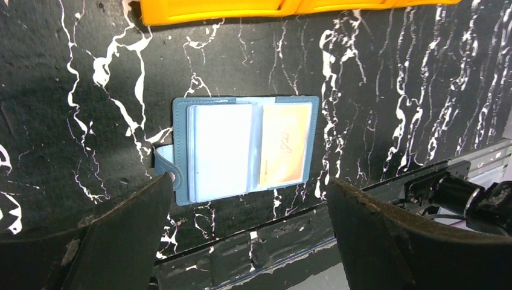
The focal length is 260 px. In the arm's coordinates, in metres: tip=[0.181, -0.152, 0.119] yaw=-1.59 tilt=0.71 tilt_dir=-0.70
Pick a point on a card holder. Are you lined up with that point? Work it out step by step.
Card holder: pixel (218, 151)
Going straight down, the gripper lands at: (195, 134)
Offset right in the picture ~ 0.020 m
Offset up in the picture ~ -0.021 m
Picture right, in the arm's axes = (cos(yaw), sin(yaw)) = (cos(-1.59), sin(-1.59)) = (-0.019, -1.000)
Picture up, in the arm's axes = (-sin(yaw), cos(yaw)) = (1.000, -0.019)
Move = offset right * picture right + offset up * picture up = 0.020 * (-0.019, -1.000) + (-0.021) * (1.000, -0.019) = (-0.021, -0.020) m
New position = tip + move = (0.181, -0.152) + (-0.021, -0.020) = (0.160, -0.172) m
Distance to move = sqrt((-0.021)**2 + (-0.020)**2) = 0.029 m
Lined up (within 0.02 m)? 0.029 >= 0.02, so no
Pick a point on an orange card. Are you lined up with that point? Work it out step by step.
Orange card: pixel (286, 151)
Going straight down, the gripper lands at: (195, 134)
Offset right in the picture ~ 0.099 m
Offset up in the picture ~ -0.034 m
Picture right, in the arm's axes = (cos(yaw), sin(yaw)) = (cos(-1.59), sin(-1.59)) = (-0.019, -1.000)
Picture up, in the arm's axes = (-sin(yaw), cos(yaw)) = (1.000, -0.019)
Move = offset right * picture right + offset up * picture up = 0.099 * (-0.019, -1.000) + (-0.034) * (1.000, -0.019) = (-0.036, -0.098) m
New position = tip + move = (0.181, -0.152) + (-0.036, -0.098) = (0.145, -0.250) m
Distance to move = sqrt((-0.036)**2 + (-0.098)**2) = 0.104 m
Lined up (within 0.02 m)? 0.104 >= 0.02, so no
